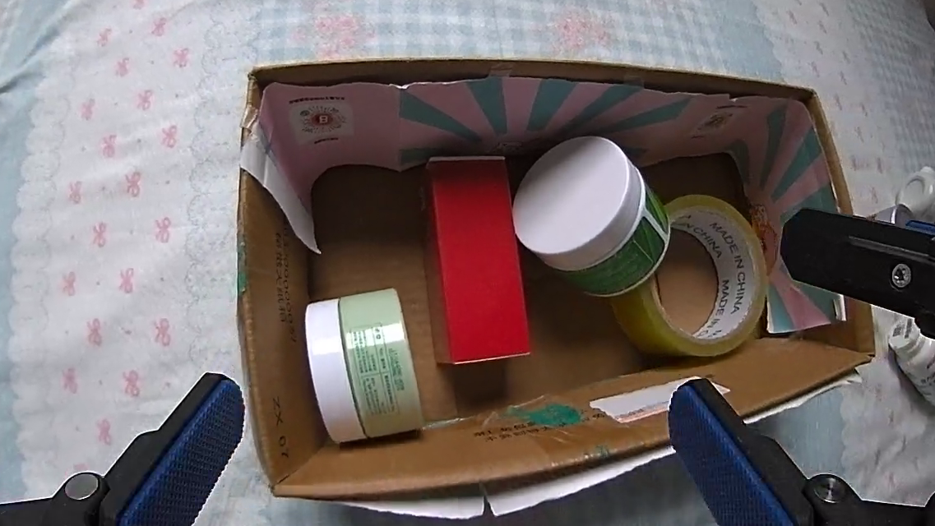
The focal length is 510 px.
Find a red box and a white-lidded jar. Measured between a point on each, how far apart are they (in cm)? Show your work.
Red box: at (479, 302), depth ≈ 24.0 cm
White-lidded jar: at (588, 214), depth ≈ 22.7 cm
Offset in the image plane ≈ 6.5 cm
Depth offset = 24.0 - 22.7 = 1.3 cm
Total distance = √(offset in the image plane² + depth offset²) = √(6.5² + 1.3²) = 6.6 cm
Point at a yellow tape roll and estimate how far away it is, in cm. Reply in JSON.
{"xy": [711, 221], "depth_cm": 28.4}
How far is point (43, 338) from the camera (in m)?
0.231
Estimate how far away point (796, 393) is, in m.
0.196
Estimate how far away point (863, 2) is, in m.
0.422
